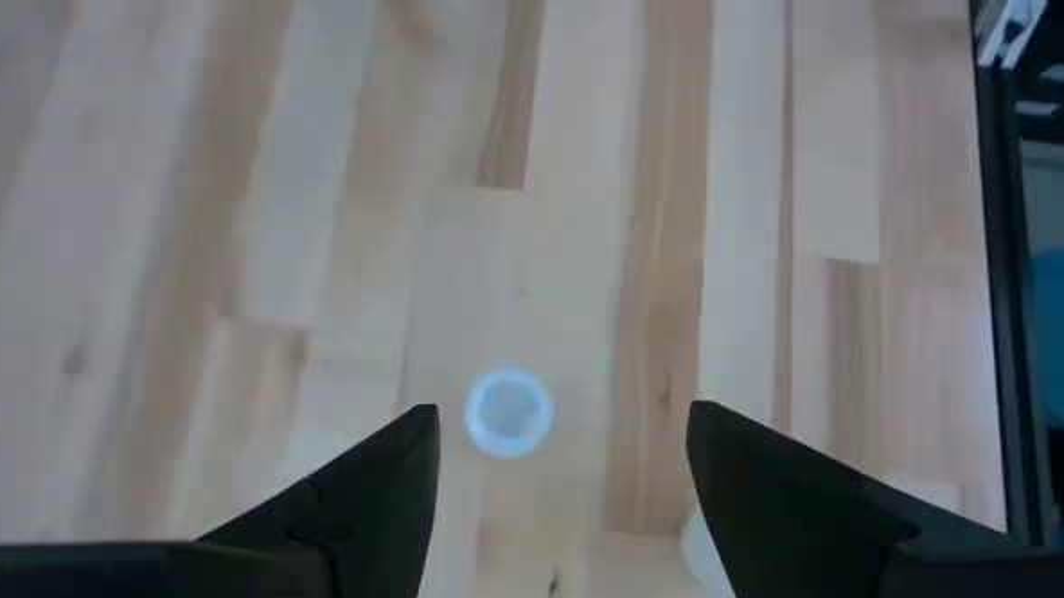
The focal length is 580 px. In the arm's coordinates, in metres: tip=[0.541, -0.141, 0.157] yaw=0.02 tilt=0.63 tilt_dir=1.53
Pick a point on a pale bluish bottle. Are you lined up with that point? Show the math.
Pale bluish bottle: pixel (509, 412)
Where the gripper would land if it went straight down: (519, 468)
Offset right in the picture ≈ -0.007 m
Offset up in the picture ≈ 0.016 m
Picture right, in the arm's axes = (cos(yaw), sin(yaw)) = (cos(0.02), sin(0.02)) = (1.000, 0.020)
Picture up, in the arm's axes = (-sin(yaw), cos(yaw)) = (-0.020, 1.000)
Move = offset right * picture right + offset up * picture up = -0.007 * (1.000, 0.020) + 0.016 * (-0.020, 1.000) = (-0.007, 0.016) m
New position = tip + move = (0.541, -0.141) + (-0.007, 0.016) = (0.534, -0.125) m
Distance to move = sqrt((-0.007)^2 + 0.016^2) = 0.017 m
Lined up (within 0.02 m)? 0.017 < 0.02, so yes
